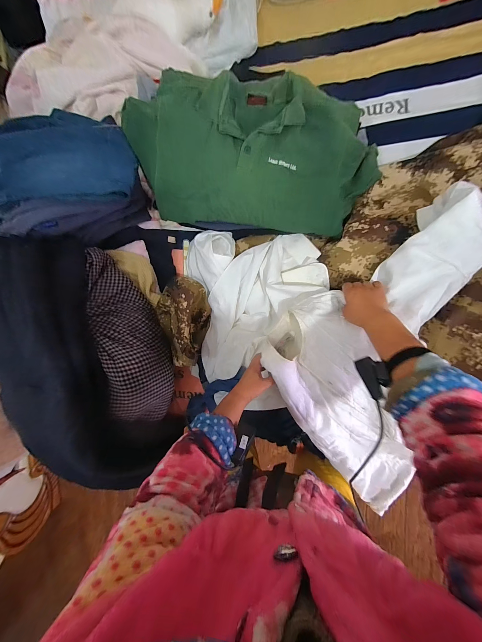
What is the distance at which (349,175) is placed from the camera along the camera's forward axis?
2.016 feet

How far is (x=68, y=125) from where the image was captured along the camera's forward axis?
0.610 meters

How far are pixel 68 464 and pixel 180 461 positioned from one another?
39.5cm

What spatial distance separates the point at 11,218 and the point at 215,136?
0.626 metres

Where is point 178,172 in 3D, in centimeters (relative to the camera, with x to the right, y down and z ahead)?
(-15.9, -37.7, 58.6)

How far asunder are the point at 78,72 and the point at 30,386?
0.866m

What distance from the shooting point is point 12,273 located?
1.874 ft

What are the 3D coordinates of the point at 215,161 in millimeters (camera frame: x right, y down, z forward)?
(-65, -408, 588)

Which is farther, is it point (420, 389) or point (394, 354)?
point (394, 354)

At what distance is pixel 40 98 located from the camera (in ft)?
2.223

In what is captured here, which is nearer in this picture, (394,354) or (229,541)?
(229,541)

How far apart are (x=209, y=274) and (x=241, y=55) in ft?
2.231

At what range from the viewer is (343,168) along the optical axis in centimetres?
59.3

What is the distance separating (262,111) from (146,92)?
328mm

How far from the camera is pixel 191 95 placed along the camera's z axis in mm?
575

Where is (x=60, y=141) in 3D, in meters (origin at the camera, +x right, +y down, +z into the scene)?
(-0.476, -0.475, 0.608)

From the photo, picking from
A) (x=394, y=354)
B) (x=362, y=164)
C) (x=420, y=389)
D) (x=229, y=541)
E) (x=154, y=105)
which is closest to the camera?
(x=229, y=541)

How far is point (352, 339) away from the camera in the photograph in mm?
534

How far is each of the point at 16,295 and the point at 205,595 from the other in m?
0.683

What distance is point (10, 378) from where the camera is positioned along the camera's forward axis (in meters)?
0.609

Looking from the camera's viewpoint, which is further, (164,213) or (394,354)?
(164,213)

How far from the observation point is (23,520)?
135.4 cm

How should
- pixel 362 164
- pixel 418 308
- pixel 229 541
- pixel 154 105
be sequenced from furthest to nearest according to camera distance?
pixel 362 164, pixel 154 105, pixel 418 308, pixel 229 541
